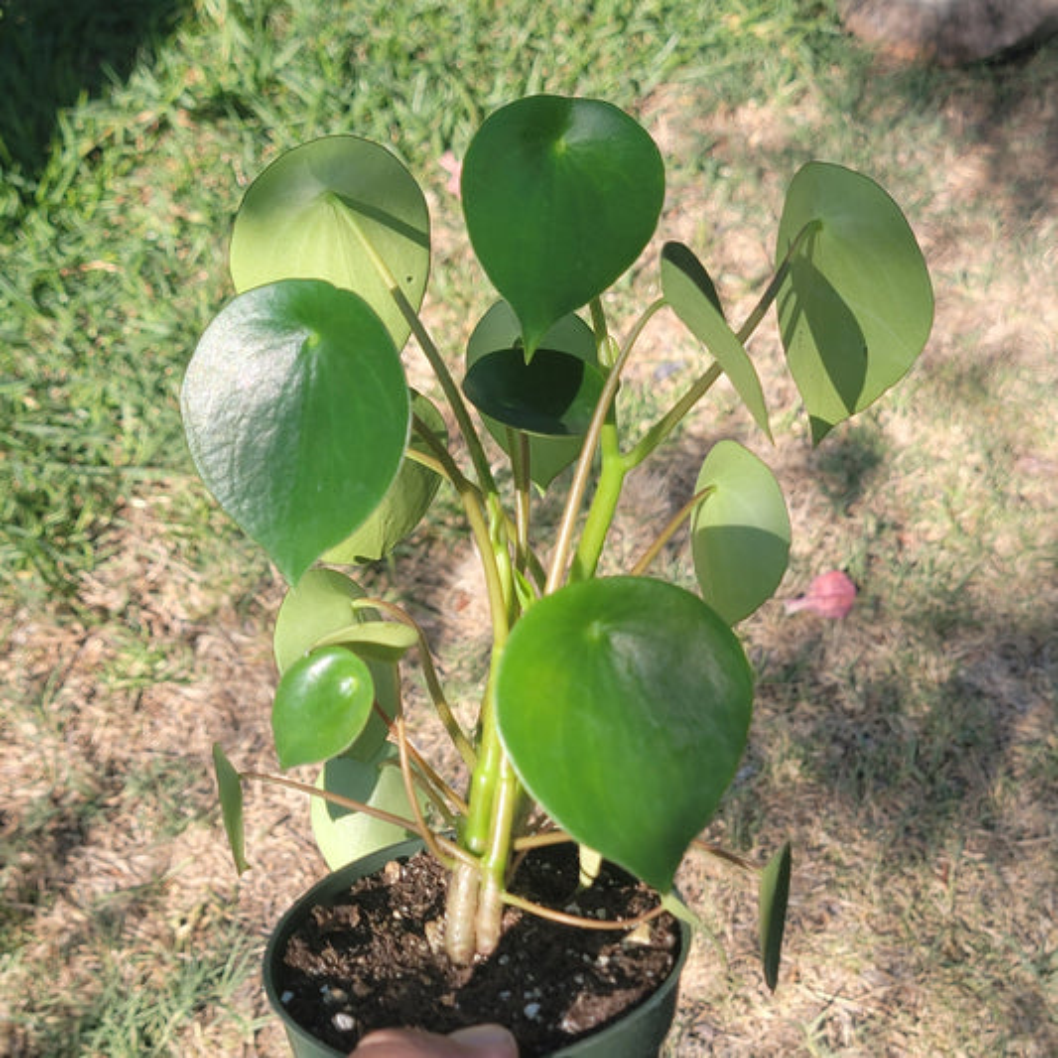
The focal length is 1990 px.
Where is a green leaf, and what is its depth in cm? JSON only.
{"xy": [624, 717], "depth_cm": 43.8}
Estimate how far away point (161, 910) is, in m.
0.79
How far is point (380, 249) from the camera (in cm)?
52.9
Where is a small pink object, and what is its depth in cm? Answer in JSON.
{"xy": [826, 596], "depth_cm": 90.1}
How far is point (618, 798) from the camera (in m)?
0.43
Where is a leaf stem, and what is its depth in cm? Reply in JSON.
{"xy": [590, 455], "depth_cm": 48.7}
